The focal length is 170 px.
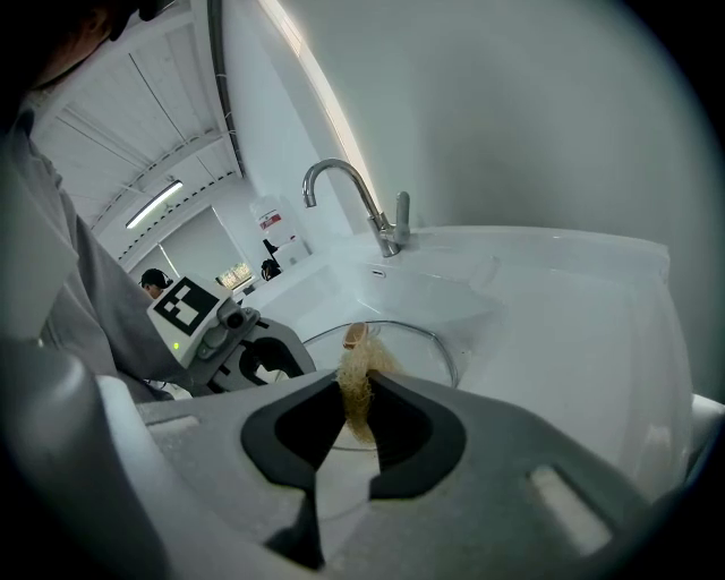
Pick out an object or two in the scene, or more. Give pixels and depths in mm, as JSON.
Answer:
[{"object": "yellowish fibre scrubber", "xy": [359, 369], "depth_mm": 99}]

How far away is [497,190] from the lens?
0.286 metres

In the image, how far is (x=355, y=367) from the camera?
101 millimetres

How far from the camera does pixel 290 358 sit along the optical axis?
0.553ft

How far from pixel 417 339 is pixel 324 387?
30.6 centimetres

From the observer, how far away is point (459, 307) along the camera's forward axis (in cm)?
25.3

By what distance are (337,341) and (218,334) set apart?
1.118ft

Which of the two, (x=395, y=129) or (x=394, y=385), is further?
(x=395, y=129)

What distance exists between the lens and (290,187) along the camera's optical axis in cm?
97.6

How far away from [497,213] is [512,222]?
0.130ft

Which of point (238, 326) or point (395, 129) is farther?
point (395, 129)

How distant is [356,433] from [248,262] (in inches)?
181.37

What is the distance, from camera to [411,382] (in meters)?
0.084

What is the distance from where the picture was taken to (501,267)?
0.221 metres

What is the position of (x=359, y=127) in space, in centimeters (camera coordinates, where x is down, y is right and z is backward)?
(-54.7, 0.3, -46.9)

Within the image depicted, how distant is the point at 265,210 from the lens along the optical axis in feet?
4.319

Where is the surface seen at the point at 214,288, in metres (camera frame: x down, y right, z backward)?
(0.003, -0.158, -0.155)

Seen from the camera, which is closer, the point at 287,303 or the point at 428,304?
the point at 428,304
